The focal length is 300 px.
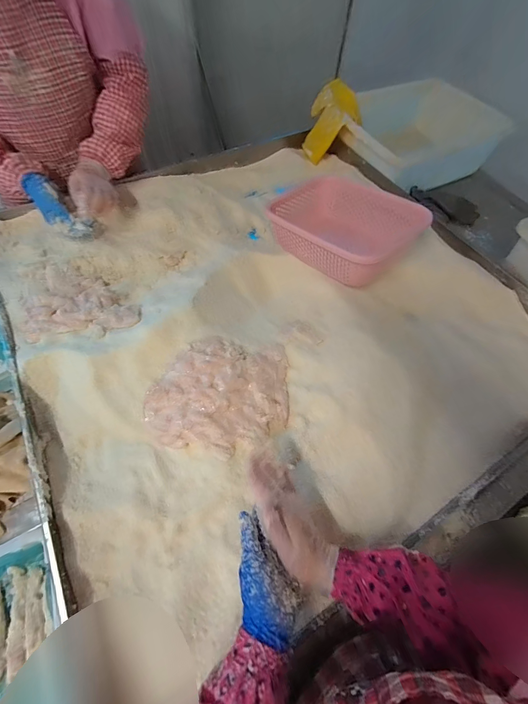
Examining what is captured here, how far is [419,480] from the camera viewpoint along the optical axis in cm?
48.5

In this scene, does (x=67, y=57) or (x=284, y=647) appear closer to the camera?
(x=284, y=647)

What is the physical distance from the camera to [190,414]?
1.672ft

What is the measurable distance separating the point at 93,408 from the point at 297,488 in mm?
378

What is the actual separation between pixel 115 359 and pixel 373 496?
494mm

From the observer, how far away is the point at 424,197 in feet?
2.996

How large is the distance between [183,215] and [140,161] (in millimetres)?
902

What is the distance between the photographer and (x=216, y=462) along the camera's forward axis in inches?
19.45

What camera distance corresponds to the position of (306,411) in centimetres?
55.1

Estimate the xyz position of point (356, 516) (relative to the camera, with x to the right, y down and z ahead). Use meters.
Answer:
(0.138, 0.247, 0.450)

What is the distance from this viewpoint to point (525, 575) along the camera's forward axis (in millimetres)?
1272

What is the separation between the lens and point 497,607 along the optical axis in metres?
1.318

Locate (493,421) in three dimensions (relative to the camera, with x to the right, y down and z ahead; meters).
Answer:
(0.411, 0.125, 0.537)

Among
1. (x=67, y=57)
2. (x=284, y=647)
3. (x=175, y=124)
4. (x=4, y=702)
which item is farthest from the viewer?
(x=175, y=124)

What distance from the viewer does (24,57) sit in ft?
1.899

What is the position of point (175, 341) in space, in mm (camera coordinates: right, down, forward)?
(-165, -19, 559)

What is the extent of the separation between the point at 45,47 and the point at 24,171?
0.235m

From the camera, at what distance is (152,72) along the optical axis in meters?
1.315

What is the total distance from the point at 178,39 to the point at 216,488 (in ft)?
5.723

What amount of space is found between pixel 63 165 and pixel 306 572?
3.227 feet

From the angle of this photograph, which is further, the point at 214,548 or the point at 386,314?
the point at 386,314

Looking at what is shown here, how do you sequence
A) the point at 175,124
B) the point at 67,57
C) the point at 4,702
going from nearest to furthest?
the point at 4,702
the point at 67,57
the point at 175,124

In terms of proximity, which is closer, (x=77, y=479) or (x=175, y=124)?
(x=77, y=479)
